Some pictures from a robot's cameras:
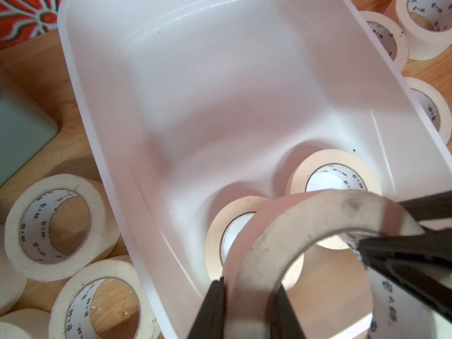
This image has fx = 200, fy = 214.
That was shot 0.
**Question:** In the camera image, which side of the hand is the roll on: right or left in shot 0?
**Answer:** left

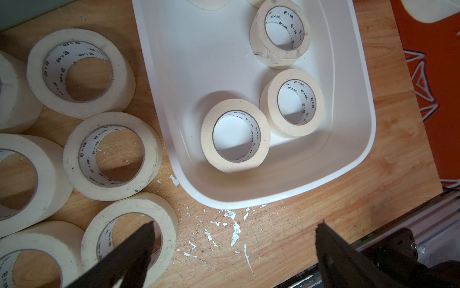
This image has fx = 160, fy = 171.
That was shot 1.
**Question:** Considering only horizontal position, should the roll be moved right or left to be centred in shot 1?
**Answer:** right

